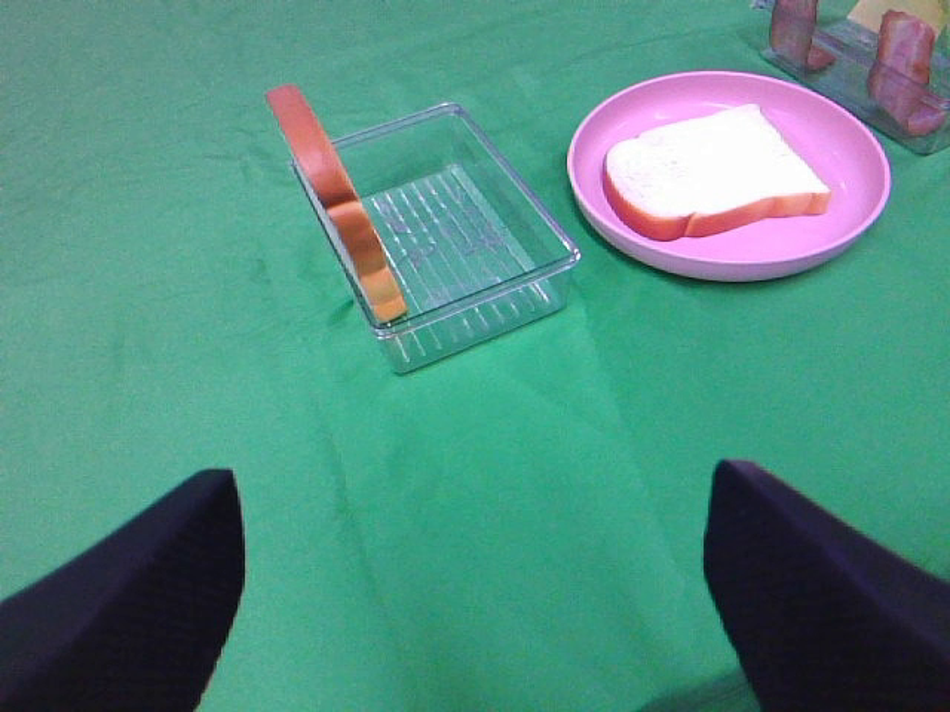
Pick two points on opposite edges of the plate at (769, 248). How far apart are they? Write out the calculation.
Real span ~ 20.7 cm
Edges: (569, 176), (889, 176)
Apparent span = 889 - 569 = 320 px
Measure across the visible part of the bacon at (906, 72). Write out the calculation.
Real span ~ 4.8 cm
Edges: (868, 77), (930, 69)
Apparent span = sqrt((930 - 868)**2 + (77 - 69)**2) = 63 px
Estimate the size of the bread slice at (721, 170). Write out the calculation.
Real span ~ 13.4 cm
Edges: (606, 193), (797, 156)
Apparent span = sqrt((797 - 606)**2 + (193 - 156)**2) = 195 px
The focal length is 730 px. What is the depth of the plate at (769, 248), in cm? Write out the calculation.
Depth = focal length * real span / apparent span = 730 * 20.7 / 320 = 47.2 cm
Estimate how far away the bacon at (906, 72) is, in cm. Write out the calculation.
Depth = focal length * real span / apparent span = 730 * 4.8 / 63 = 55.6 cm
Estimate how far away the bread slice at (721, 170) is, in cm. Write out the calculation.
Depth = focal length * real span / apparent span = 730 * 13.4 / 195 = 50.2 cm
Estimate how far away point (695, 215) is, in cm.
48.4
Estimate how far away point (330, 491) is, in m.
0.399
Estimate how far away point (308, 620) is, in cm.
35.5
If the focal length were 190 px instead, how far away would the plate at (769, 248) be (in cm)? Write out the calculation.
Depth = focal length * real span / apparent span = 190 * 20.7 / 320 = 12.3 cm
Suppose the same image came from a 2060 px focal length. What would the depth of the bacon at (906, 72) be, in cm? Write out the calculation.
Depth = focal length * real span / apparent span = 2060 * 4.8 / 63 = 157.0 cm
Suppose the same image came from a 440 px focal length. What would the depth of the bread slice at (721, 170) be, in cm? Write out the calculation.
Depth = focal length * real span / apparent span = 440 * 13.4 / 195 = 30.2 cm
